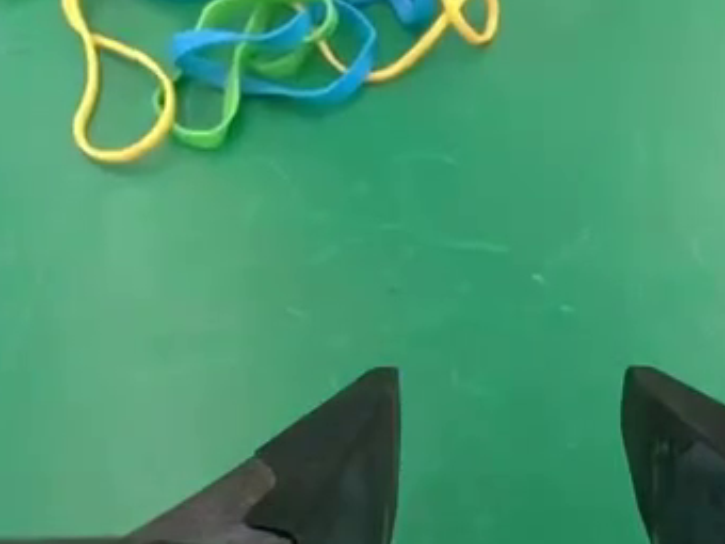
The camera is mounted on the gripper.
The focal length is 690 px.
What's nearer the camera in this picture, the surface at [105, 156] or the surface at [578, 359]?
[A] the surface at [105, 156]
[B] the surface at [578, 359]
[B]
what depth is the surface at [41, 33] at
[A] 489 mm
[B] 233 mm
[B]
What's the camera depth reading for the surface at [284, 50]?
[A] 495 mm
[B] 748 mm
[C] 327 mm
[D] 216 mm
[D]
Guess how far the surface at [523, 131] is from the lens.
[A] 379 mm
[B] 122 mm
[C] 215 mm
[C]
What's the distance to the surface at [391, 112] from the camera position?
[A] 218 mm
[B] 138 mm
[A]
